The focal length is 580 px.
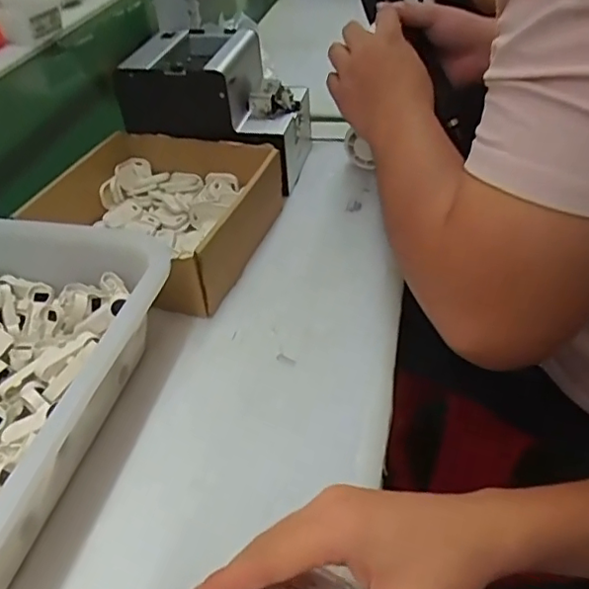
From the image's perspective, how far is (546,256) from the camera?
0.318m

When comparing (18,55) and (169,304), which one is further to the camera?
(18,55)

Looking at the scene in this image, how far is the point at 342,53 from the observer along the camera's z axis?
0.563 meters

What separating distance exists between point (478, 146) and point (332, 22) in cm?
91.1

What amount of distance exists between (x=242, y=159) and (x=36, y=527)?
1.295 ft

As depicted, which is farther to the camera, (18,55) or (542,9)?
(18,55)

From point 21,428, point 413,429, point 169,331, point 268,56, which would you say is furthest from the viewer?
point 413,429

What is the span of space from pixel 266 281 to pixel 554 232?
0.286 m

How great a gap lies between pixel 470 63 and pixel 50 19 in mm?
832

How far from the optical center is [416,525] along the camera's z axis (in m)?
0.264

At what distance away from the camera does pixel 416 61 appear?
0.541m

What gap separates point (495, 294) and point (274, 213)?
0.320 m

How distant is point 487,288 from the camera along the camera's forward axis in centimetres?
33.6

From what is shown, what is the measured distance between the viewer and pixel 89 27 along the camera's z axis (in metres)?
1.421

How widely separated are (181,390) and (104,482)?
8.6 centimetres

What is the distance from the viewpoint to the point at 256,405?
0.443 metres

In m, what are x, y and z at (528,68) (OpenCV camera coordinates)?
(0.125, -0.121, 0.311)

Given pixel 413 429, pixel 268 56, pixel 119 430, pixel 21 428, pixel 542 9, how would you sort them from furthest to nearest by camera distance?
pixel 413 429 > pixel 268 56 > pixel 119 430 > pixel 21 428 > pixel 542 9

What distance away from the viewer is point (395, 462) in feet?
3.321

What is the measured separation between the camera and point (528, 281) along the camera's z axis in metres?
0.326

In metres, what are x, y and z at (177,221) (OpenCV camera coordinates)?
(-0.123, -0.076, 0.609)

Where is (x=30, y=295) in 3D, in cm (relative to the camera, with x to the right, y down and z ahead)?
(-22.0, 0.1, 48.2)

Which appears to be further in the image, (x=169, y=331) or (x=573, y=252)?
(x=169, y=331)
